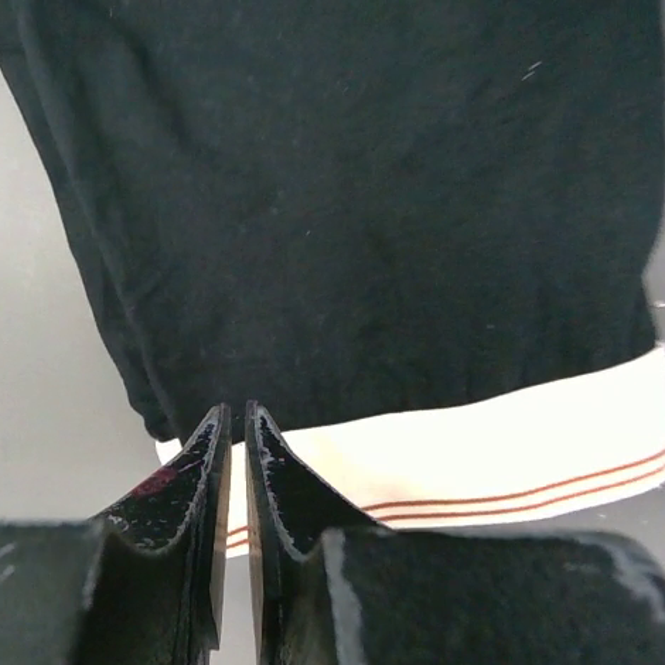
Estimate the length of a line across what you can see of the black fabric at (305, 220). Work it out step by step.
True size ≈ 16.7 cm
Endpoints: (64, 220), (660, 220)
Size in pixels = 660 − 64 = 596 px
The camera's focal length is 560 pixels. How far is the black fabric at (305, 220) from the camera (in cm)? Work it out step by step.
Depth = focal length × true size ÷ size in pixels = 560 × 16.7 ÷ 596 = 15.7 cm
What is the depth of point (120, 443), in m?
0.190
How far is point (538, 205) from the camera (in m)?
0.144
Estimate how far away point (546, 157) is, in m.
0.143
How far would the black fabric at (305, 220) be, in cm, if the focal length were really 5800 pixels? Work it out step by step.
Depth = focal length × true size ÷ size in pixels = 5800 × 16.7 ÷ 596 = 162.5 cm
